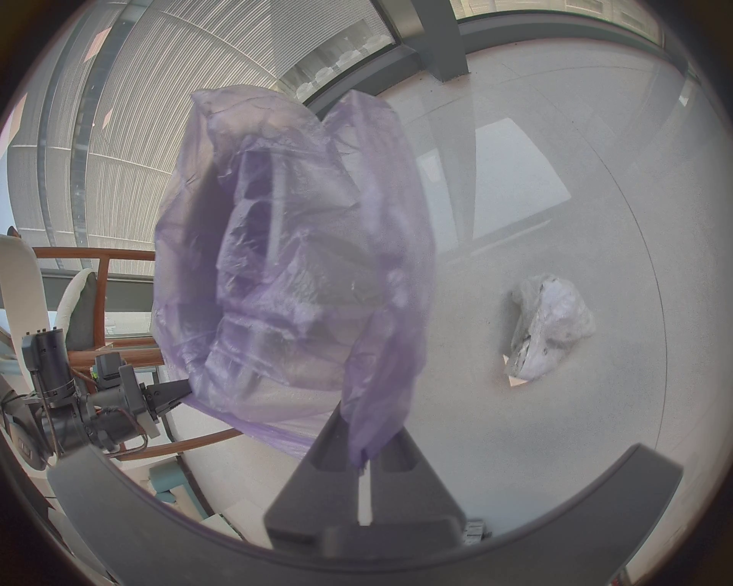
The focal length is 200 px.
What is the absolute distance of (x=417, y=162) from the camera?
279mm

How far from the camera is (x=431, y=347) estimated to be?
0.26 meters

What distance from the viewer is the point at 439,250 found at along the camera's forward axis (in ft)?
0.86

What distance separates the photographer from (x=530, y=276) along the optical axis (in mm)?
205
